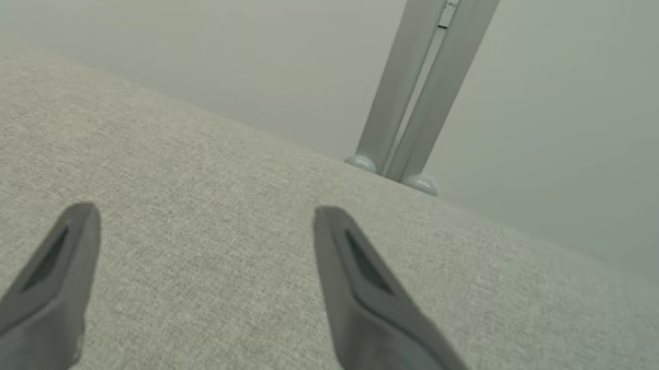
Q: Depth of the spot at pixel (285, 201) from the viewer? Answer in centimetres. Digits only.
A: 27.9
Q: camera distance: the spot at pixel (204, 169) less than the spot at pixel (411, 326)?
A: no
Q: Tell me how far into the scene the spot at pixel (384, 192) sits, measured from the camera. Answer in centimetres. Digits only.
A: 32.9
